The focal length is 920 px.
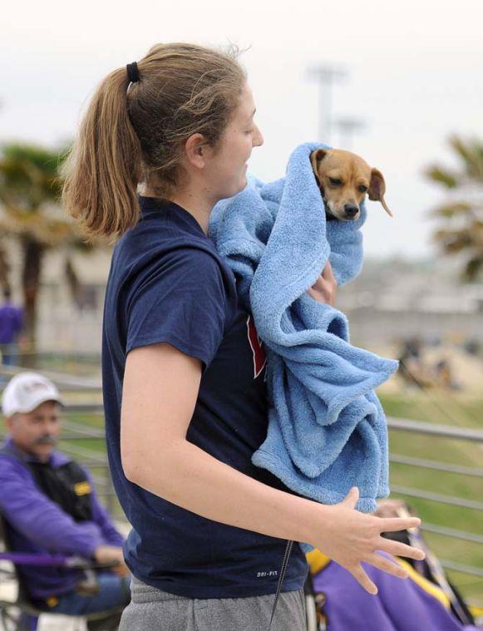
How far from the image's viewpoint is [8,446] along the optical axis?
3.33m

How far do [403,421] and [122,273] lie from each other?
8.96 ft

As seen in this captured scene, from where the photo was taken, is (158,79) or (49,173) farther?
(49,173)

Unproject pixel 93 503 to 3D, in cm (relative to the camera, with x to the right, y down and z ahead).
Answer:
(-55, 69, 340)

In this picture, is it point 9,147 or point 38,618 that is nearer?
point 38,618

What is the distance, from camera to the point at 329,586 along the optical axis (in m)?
2.37

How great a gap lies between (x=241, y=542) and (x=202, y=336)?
1.08ft

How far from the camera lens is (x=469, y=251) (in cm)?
2009

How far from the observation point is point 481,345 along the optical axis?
34.2 m

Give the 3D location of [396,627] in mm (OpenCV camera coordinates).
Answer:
(398, 797, 2361)

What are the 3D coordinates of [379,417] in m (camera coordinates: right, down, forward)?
(0.21, 0.16, 1.43)

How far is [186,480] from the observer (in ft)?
3.87

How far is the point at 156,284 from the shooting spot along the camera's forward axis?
1.23m

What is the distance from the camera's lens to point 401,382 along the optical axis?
84.8 ft

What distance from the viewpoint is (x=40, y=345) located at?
17.3 meters

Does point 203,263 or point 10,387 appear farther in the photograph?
point 10,387

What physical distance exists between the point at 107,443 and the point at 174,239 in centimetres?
38

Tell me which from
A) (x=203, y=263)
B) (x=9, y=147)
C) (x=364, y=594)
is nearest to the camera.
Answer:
(x=203, y=263)

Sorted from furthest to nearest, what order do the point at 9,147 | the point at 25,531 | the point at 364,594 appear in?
the point at 9,147 → the point at 25,531 → the point at 364,594

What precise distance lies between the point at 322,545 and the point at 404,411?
21621 mm

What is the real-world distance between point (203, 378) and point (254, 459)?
0.48 feet

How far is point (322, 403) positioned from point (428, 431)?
99.0 inches

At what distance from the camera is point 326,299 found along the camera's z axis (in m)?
1.46
